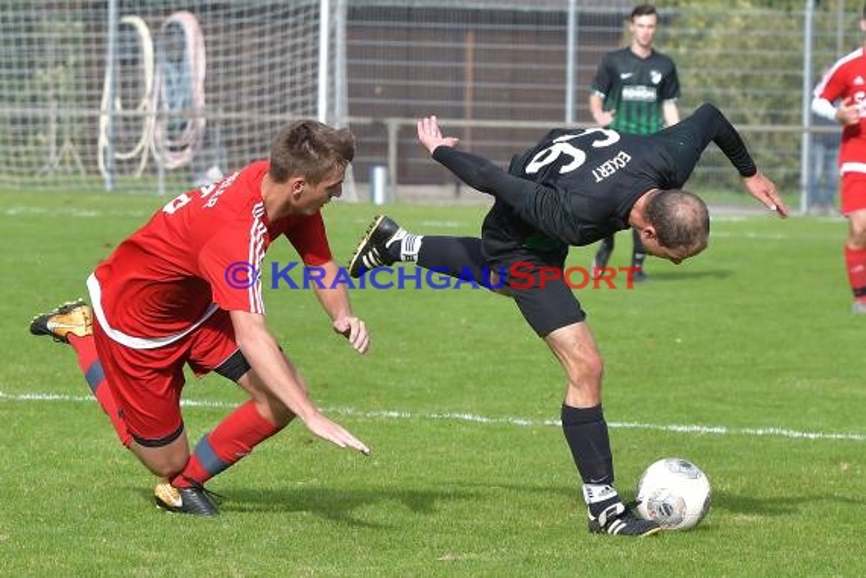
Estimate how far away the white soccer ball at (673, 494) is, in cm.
1360.2
